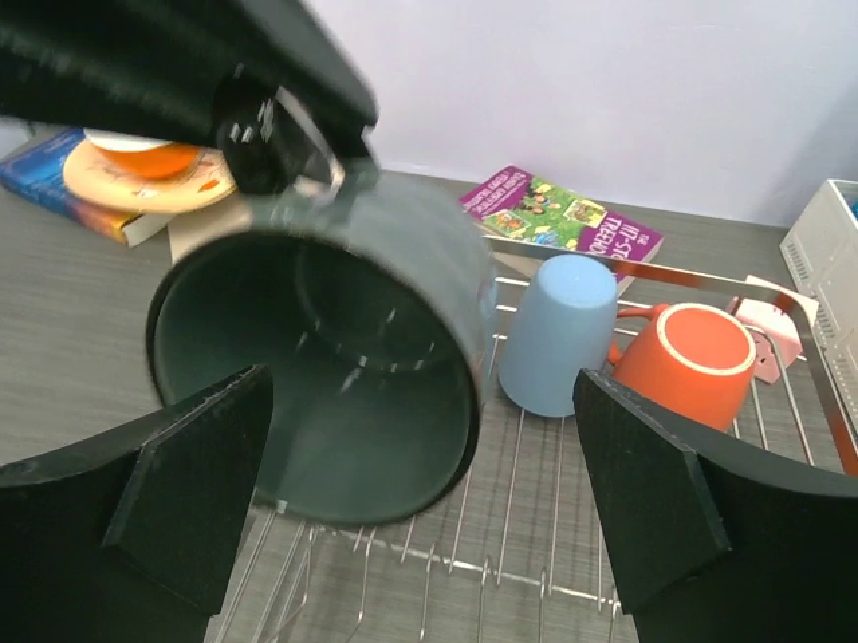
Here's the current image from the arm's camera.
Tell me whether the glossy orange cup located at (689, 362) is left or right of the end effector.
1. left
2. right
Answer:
2.
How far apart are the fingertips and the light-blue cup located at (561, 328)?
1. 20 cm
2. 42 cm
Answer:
1.
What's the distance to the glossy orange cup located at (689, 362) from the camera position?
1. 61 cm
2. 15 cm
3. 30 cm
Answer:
3.
